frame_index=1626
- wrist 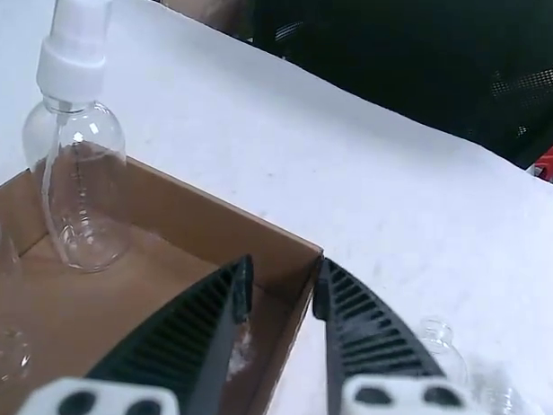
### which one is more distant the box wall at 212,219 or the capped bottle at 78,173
The box wall.

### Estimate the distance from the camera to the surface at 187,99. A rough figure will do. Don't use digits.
Thirty-five centimetres.

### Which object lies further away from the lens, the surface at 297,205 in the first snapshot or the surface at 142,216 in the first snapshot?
The surface at 297,205 in the first snapshot.

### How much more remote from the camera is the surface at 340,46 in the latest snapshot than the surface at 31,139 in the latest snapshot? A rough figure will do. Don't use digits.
Thirty-four centimetres.

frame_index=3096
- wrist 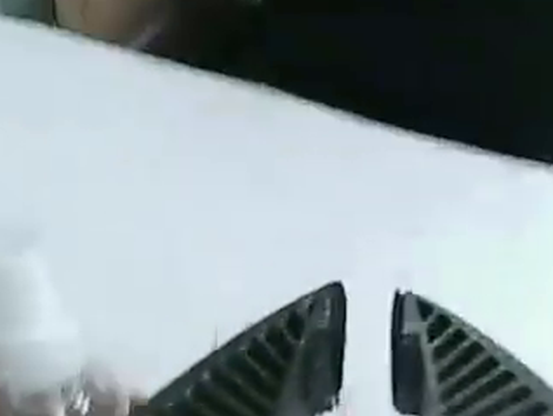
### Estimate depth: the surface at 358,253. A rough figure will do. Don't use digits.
Forty-four centimetres.

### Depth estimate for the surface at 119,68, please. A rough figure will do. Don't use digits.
Fifty-seven centimetres.

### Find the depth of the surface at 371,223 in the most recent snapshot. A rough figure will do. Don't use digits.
Forty-five centimetres.

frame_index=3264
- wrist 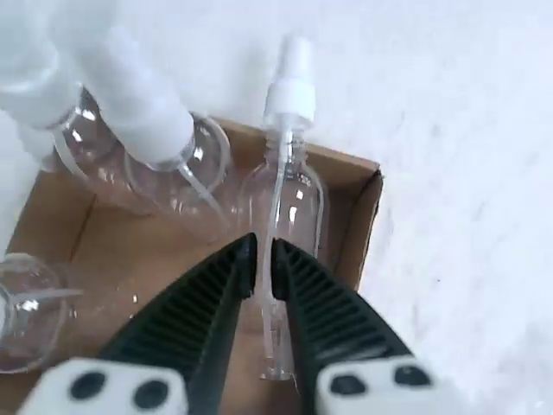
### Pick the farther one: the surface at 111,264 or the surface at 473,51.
The surface at 473,51.

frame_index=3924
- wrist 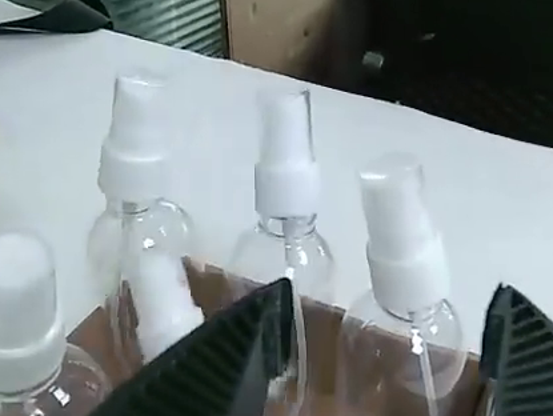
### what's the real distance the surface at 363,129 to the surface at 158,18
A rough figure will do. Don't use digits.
Eighty-six centimetres.

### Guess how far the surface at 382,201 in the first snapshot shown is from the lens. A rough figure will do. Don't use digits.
Thirty-one centimetres.

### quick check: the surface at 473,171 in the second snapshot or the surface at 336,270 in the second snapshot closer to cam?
The surface at 336,270 in the second snapshot.

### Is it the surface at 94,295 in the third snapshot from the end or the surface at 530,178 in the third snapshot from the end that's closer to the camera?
The surface at 94,295 in the third snapshot from the end.

